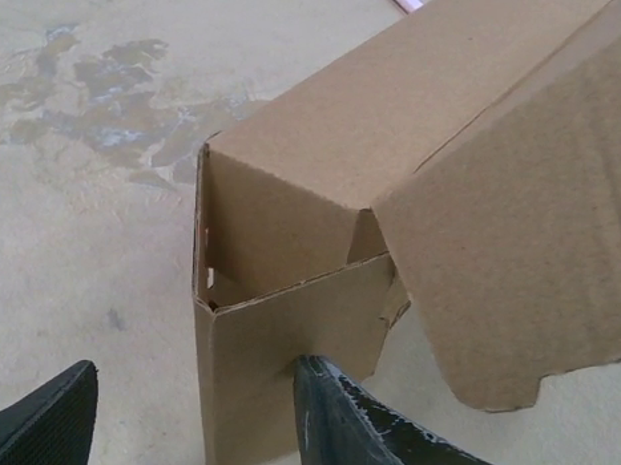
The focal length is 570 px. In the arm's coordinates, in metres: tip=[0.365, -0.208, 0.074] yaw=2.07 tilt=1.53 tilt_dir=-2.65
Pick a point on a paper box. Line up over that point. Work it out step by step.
Paper box: at (406, 102)
Spot straight below the gripper: (201, 455)
Error right in the picture: about 0.053 m
Error up in the picture: about 0.060 m
Picture right, in the arm's axes = (cos(yaw), sin(yaw)) = (cos(2.07), sin(2.07)) = (-0.479, 0.878)
Picture up, in the arm's axes = (-sin(yaw), cos(yaw)) = (-0.878, -0.479)
Move = error right * picture right + error up * picture up = 0.053 * (-0.479, 0.878) + 0.060 * (-0.878, -0.479) = (-0.078, 0.018) m
Goal = tip + move = (0.365, -0.208) + (-0.078, 0.018) = (0.287, -0.190) m
Distance to move = sqrt((-0.078)^2 + 0.018^2) = 0.080 m
Lined up to begin with (within 0.02 m)? 0.080 >= 0.02, so no
